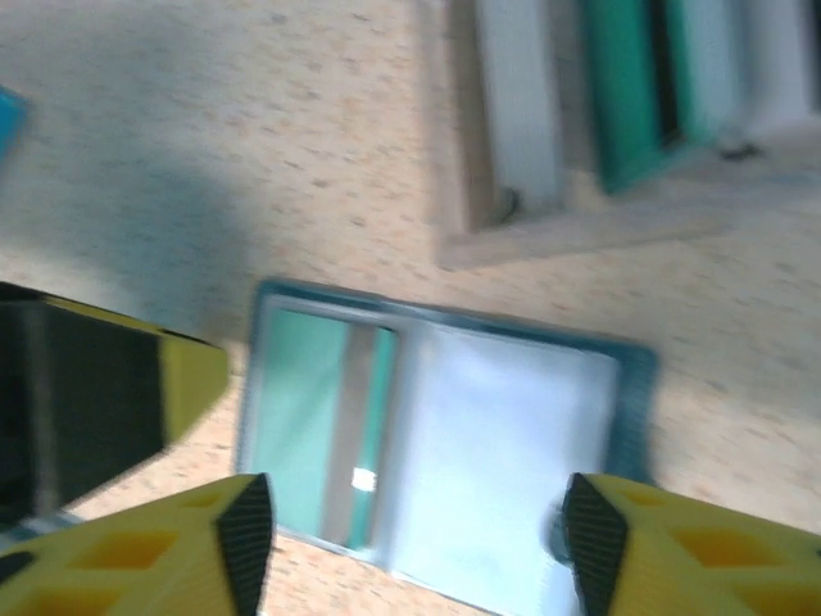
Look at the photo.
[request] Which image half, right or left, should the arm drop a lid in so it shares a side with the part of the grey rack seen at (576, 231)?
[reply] Right.
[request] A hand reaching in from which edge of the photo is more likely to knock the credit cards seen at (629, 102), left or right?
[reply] Right.
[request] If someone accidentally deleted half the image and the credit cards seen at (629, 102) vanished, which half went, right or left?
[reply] Right.
